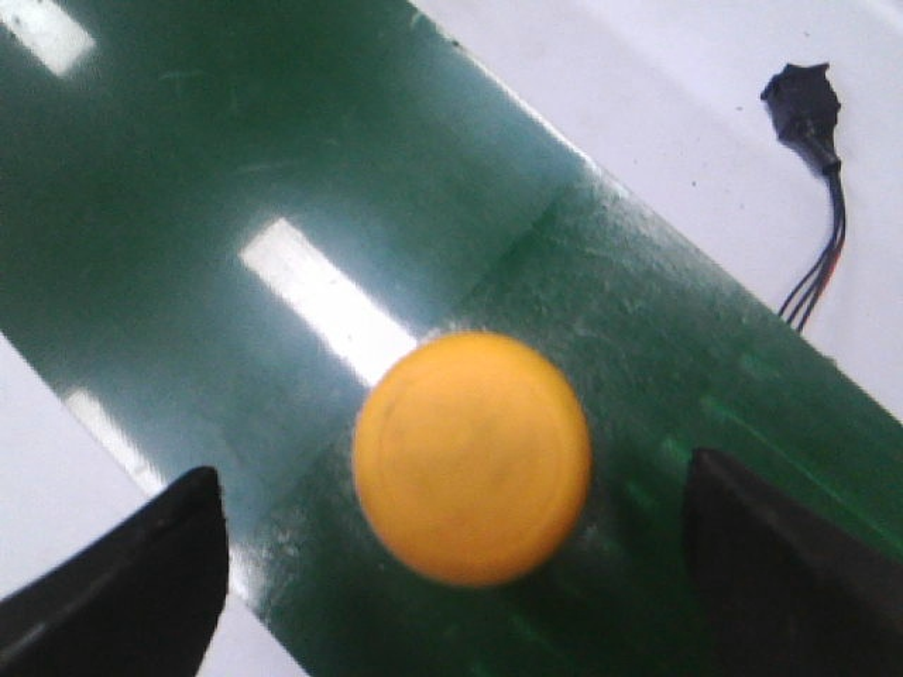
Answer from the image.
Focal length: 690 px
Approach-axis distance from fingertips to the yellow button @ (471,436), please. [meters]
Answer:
0.009 m.
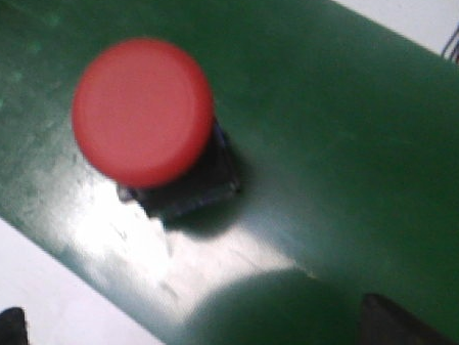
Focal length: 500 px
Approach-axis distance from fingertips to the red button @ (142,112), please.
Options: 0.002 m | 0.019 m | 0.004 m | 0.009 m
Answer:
0.019 m
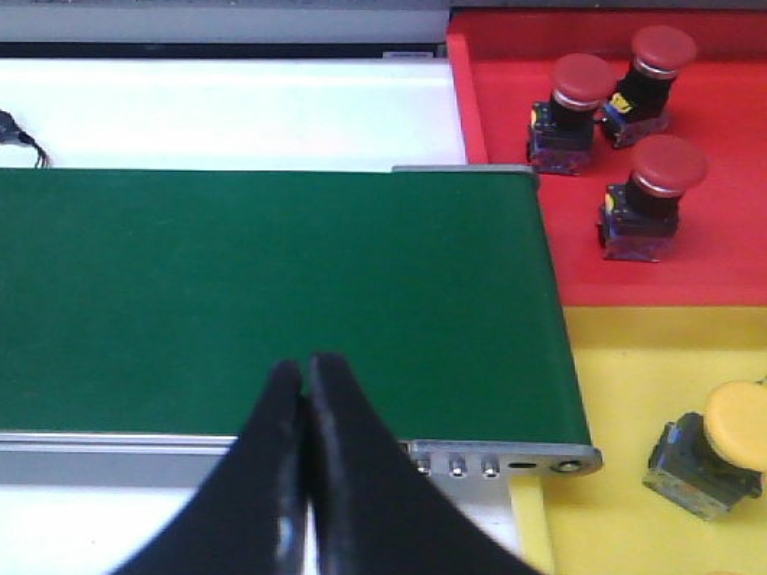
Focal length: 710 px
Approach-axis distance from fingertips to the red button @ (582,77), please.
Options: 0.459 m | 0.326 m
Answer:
0.326 m
